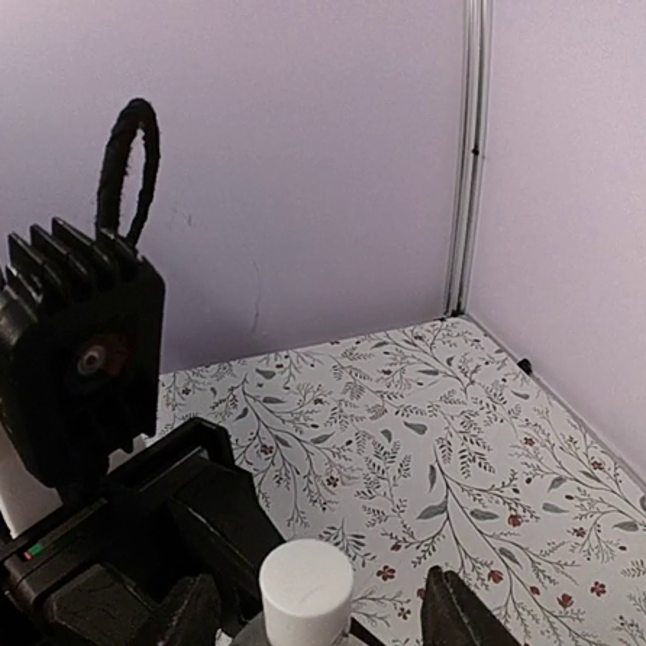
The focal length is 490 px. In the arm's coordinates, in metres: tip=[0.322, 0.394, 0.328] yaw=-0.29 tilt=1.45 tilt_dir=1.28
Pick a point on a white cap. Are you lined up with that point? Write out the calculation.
White cap: at (306, 575)
Going straight down, the gripper lands at: (316, 597)
Gap right in the picture: about -0.002 m
Gap up in the picture: about -0.008 m (as if seen from straight overhead; perspective puts the point's pixel above the landing spot)
Picture right, in the arm's axes = (cos(yaw), sin(yaw)) = (cos(-0.29), sin(-0.29)) = (0.958, -0.286)
Picture up, in the arm's axes = (-sin(yaw), cos(yaw)) = (0.286, 0.958)
Move = gap right * picture right + gap up * picture up = -0.002 * (0.958, -0.286) + (-0.008) * (0.286, 0.958) = (-0.004, -0.007) m
New position = tip + move = (0.322, 0.394) + (-0.004, -0.007) = (0.318, 0.387) m
Length of the move = sqrt((-0.004)^2 + (-0.007)^2) = 0.008 m
Lined up (within 0.02 m)? 0.008 < 0.02, so yes
